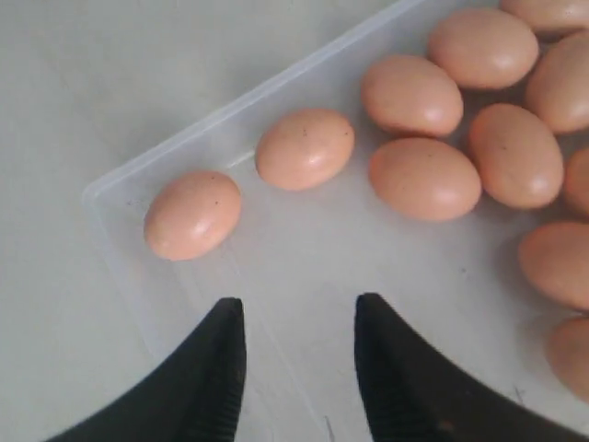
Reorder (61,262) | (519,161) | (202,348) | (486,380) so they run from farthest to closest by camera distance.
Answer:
(61,262)
(486,380)
(519,161)
(202,348)

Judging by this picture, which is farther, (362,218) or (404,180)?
(362,218)

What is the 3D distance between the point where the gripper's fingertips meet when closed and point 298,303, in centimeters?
15.6

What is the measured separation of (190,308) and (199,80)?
14.9cm

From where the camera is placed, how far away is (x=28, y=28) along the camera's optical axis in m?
0.32

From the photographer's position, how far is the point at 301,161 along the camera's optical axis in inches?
9.63

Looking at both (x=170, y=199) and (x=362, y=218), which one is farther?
(x=362, y=218)

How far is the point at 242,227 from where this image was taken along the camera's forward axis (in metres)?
0.28

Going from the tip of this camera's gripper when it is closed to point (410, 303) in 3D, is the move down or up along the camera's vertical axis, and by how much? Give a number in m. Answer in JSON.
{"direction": "down", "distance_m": 0.025}

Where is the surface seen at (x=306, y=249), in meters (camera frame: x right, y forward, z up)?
(0.008, 0.279, -0.028)

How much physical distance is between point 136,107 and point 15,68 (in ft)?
0.31

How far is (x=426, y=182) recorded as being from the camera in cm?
23.3

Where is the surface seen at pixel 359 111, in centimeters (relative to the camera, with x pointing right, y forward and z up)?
(4.2, 29.1, 5.9)

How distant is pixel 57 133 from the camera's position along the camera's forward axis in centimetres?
30.7

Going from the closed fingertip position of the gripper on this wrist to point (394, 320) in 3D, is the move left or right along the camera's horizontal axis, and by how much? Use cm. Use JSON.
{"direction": "right", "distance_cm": 2.1}

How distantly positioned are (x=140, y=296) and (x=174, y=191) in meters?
0.08

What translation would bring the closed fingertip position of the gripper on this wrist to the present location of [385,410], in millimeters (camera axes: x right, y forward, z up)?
(17, -29, -7)

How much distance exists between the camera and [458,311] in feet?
0.87

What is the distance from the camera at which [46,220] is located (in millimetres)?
297

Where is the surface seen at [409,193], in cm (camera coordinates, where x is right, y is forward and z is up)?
(6.1, 23.7, 0.5)

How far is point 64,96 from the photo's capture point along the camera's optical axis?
1.021 ft

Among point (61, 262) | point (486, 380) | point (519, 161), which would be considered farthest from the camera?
point (61, 262)

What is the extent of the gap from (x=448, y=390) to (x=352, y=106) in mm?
238

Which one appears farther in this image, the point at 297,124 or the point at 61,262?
the point at 61,262

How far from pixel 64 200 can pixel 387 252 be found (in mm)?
210

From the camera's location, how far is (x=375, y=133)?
0.29 m

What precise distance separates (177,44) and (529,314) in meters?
0.28
